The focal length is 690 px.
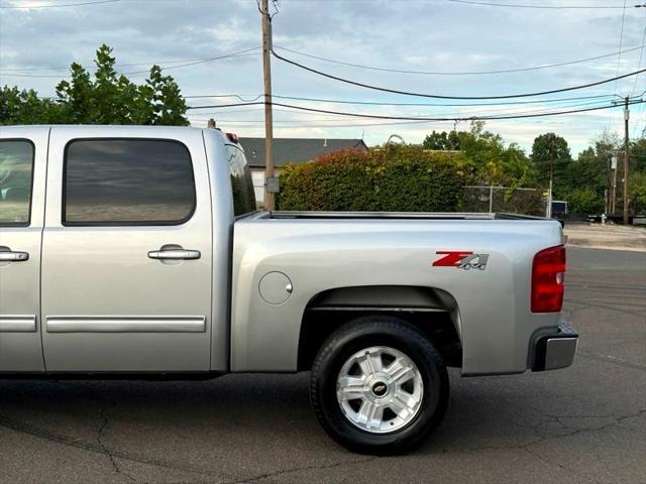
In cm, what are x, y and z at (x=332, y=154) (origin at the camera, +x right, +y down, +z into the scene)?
(36, -328, 2592)

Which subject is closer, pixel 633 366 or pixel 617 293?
pixel 633 366

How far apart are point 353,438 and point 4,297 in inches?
88.2

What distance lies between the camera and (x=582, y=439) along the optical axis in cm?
455

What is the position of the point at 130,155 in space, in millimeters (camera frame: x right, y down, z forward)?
(-1201, -539, 4312)

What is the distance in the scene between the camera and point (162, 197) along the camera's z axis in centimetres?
424

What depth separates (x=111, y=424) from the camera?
470cm

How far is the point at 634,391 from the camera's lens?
564cm

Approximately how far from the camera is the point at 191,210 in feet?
13.8

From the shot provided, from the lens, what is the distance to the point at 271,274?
13.3ft

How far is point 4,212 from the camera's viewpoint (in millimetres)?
4242

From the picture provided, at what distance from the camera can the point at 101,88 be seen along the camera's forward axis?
14.8 m

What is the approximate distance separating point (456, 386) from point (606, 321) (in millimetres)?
4034

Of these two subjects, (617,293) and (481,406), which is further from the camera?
(617,293)

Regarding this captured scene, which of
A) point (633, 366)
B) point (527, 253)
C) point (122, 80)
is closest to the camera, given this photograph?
point (527, 253)

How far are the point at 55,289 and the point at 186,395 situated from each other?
166cm

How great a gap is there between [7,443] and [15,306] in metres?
0.90

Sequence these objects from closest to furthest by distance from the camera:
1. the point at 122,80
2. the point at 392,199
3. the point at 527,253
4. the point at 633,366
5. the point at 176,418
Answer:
1. the point at 527,253
2. the point at 176,418
3. the point at 633,366
4. the point at 122,80
5. the point at 392,199

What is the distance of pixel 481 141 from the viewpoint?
154 ft

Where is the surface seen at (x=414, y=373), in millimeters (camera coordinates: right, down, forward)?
(549, 792, 4152)

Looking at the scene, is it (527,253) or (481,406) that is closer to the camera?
(527,253)

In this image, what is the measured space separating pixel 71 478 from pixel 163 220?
1.54m

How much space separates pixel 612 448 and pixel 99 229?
3.47 m
